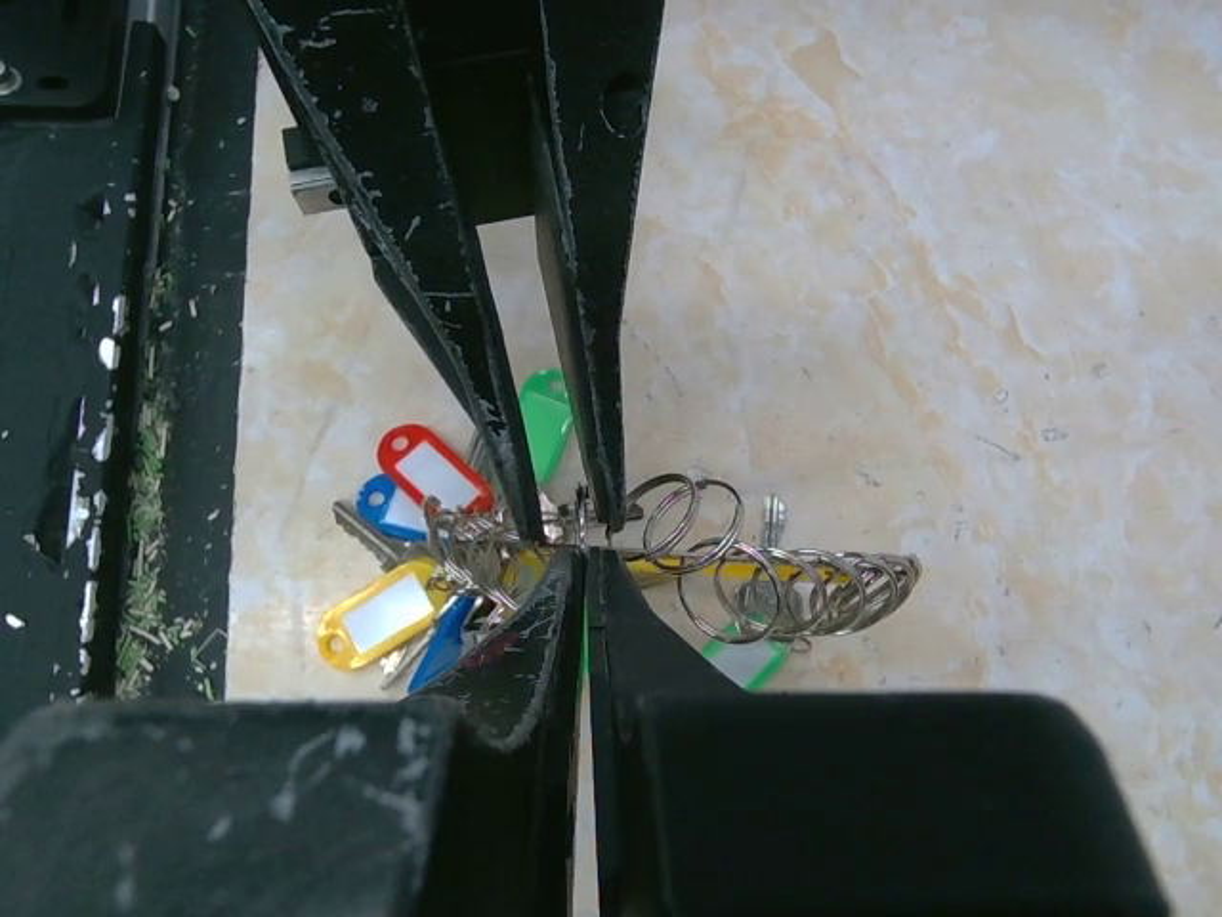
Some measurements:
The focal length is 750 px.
Operator: Would the yellow tag near (x=396, y=606) have to shift to the right or to the left to be centred horizontally in the shot? Format: JSON
Robot: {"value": "right"}
Operator: Please say whether the yellow tag near (x=396, y=606) is too wide for gripper fingers that open to 10 millimeters. Format: JSON
Robot: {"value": true}
Operator: Toward the yellow tag near (x=396, y=606), does the green-tagged key near (x=545, y=396) need to move up or down in the image? Format: JSON
Robot: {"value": "down"}
